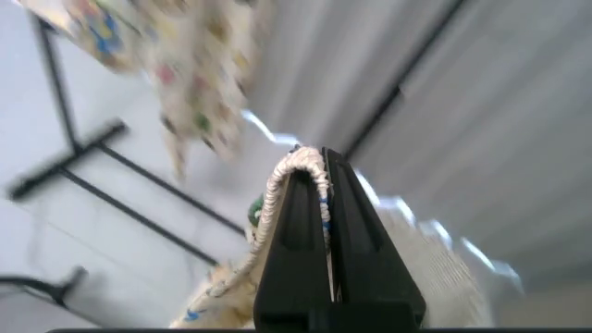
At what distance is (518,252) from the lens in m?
1.234

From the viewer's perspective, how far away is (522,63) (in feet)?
2.726

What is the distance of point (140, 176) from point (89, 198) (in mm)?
159

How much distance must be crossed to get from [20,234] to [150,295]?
1.228 feet

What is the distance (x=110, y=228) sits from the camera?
0.878m

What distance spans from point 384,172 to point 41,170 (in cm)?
119.3

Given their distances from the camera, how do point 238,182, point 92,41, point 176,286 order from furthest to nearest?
point 238,182, point 176,286, point 92,41

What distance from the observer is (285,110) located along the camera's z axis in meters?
1.229

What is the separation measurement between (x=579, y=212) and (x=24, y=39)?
7.103 ft

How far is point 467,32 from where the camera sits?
827 millimetres

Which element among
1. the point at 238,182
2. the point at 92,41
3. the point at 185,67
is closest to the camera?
the point at 92,41

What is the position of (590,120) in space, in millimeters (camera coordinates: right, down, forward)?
(849, -124, 846)

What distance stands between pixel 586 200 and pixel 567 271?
1.317ft

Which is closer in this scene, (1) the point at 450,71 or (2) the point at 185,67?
(2) the point at 185,67

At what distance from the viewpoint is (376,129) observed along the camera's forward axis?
1.113m

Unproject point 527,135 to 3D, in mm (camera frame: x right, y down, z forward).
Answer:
(738, -91, 932)

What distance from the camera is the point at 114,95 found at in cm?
117.8

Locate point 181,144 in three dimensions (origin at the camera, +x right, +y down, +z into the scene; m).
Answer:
(-0.212, -0.039, 0.579)

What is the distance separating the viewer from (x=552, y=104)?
86.0 centimetres

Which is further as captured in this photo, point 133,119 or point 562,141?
point 133,119

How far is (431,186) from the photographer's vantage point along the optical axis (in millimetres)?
1199

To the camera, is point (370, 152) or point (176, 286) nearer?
point (176, 286)

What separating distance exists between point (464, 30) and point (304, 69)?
1.669ft
